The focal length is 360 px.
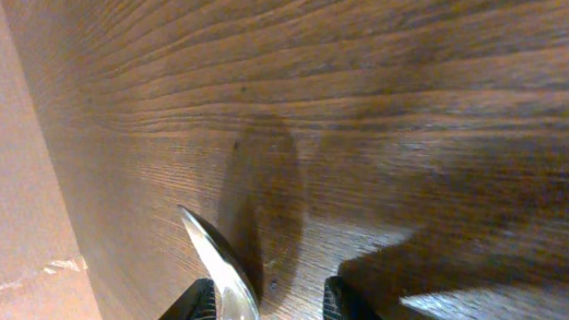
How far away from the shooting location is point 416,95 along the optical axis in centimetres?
6.6

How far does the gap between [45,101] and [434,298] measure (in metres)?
0.408

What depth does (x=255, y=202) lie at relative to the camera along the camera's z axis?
0.380 ft

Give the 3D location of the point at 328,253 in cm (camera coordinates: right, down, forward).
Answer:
(1.2, 2.6, 9.6)

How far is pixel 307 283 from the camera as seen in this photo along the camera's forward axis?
0.349ft

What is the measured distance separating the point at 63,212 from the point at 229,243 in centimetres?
41.6

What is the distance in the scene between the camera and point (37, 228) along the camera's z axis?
1.431ft

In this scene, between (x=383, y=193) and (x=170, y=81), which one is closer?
(x=383, y=193)

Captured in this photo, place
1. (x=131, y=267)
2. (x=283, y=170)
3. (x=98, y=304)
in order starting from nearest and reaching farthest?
1. (x=283, y=170)
2. (x=131, y=267)
3. (x=98, y=304)

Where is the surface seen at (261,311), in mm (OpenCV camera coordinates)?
(-9, 58, 132)

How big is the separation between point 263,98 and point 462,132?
5.3 centimetres

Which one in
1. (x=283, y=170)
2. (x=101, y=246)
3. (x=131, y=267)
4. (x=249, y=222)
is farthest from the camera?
(x=101, y=246)

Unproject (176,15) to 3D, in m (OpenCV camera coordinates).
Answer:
(-0.037, -0.050, 0.122)

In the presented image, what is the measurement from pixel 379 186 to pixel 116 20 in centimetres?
14.8

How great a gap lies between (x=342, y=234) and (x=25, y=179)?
18.72 inches

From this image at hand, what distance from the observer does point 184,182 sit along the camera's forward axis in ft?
0.503

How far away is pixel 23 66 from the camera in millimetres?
399

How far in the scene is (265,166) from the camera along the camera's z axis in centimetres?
10.7

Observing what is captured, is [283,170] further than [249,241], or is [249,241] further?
[249,241]

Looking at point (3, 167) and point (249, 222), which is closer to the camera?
point (249, 222)

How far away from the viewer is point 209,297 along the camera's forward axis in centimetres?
8.4

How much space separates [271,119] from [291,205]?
0.083 ft

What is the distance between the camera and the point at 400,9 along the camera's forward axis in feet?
0.212
